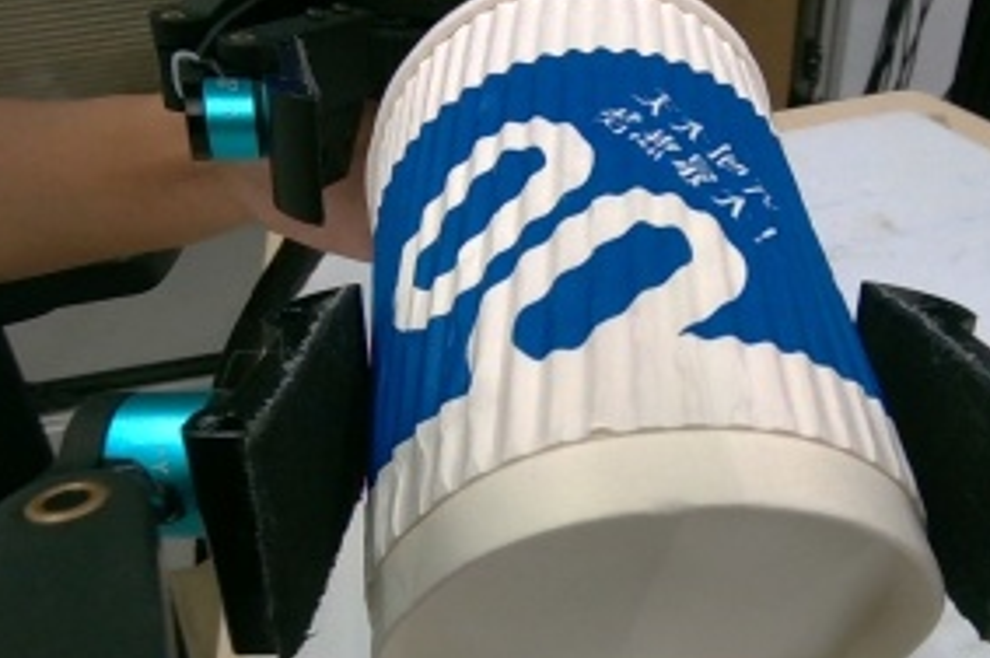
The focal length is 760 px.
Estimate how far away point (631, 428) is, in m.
0.07
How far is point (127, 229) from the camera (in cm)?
34.3
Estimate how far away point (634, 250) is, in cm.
8.3
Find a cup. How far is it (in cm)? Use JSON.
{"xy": [655, 582], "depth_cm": 7.4}
